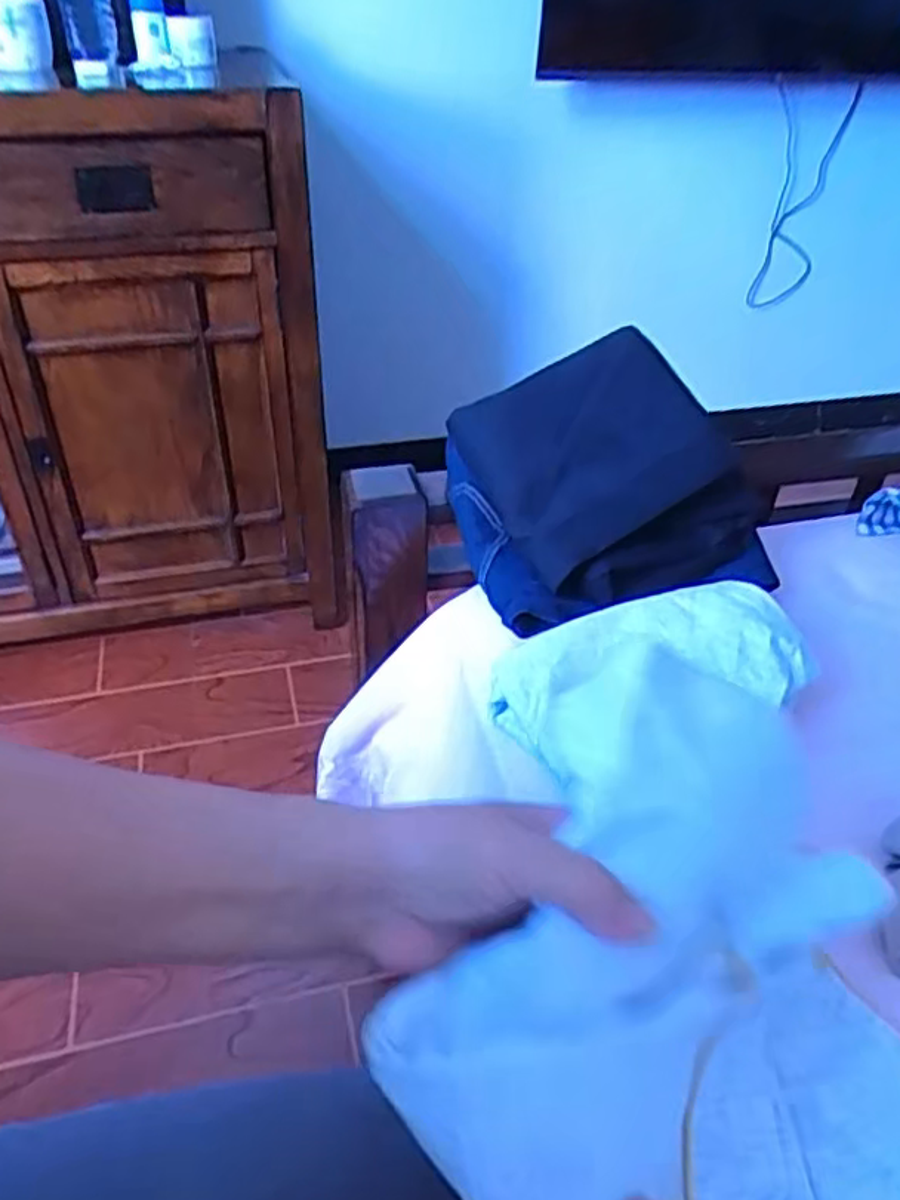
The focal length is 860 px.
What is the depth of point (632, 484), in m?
0.625
